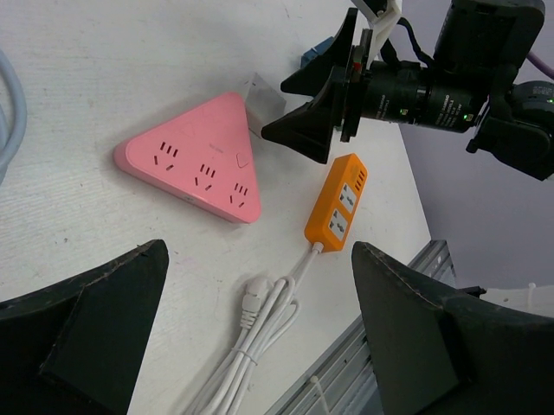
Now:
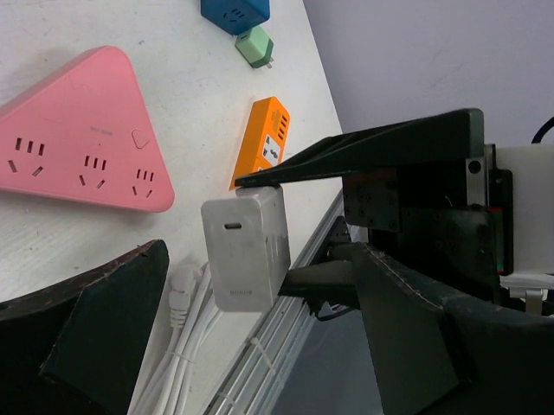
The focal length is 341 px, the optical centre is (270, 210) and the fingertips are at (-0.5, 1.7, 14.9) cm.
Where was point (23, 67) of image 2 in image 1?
[173, 104]
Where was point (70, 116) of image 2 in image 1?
[198, 134]
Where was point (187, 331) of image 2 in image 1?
[254, 332]
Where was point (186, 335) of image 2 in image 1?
[253, 335]
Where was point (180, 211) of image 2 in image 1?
[262, 233]
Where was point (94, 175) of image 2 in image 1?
[205, 179]
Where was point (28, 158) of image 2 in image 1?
[166, 157]
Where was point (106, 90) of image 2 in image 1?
[224, 120]
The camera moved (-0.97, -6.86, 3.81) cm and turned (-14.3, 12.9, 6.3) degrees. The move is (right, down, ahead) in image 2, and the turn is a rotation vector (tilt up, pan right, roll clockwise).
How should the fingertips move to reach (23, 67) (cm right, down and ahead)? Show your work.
Match in image 1: (173, 104)
Lens distortion: small
Corrected for the turn = (173, 104) rotated by (14.3, -12.9, -6.3) degrees = (44, 1)
Parallax in y = 1 − 67 = -66 px
Pixels from centre = 1 − 210 = -209 px
Depth = (focal length × move down − pixels from centre × move ahead) ÷ parallax = (341 × (-6.86) − (-209) × 3.81) ÷ (-66) = (-2339.26 − (-796.29)) ÷ (-66) = -1542.97 ÷ (-66) = 23.4 cm
Right of the camera ≈ -17.2 cm
Down from the camera ≈ -10.0 cm
From the fingertips = (right, down, depth) − fingertips = (-17.2, -10.0, 23.4) − (-0.5, 1.7, 14.9) = (-16.7, -11.7, 8.5) cm
Is that point where the fingertips would close? no
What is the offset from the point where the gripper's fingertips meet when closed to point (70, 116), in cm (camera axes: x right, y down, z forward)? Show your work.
Match in image 1: (198, 134)
Lens distortion: small
Corrected for the turn = (198, 134) rotated by (14.3, -12.9, -6.3) degrees = (85, 41)
Parallax in y = 41 − 116 = -75 px
Pixels from centre = 41 − 210 = -169 px
Depth = (focal length × move down − pixels from centre × move ahead) ÷ parallax = (341 × (-6.86) − (-169) × 3.81) ÷ (-75) = (-2339.26 − (-643.89)) ÷ (-75) = -1695.37 ÷ (-75) = 22.6 cm
Right of the camera ≈ -13.4 cm
Down from the camera ≈ -6.4 cm
From the fingertips = (right, down, depth) − fingertips = (-13.4, -6.4, 22.6) − (-0.5, 1.7, 14.9) = (-12.9, -8.1, 7.7) cm
Is that point where the fingertips would close? no
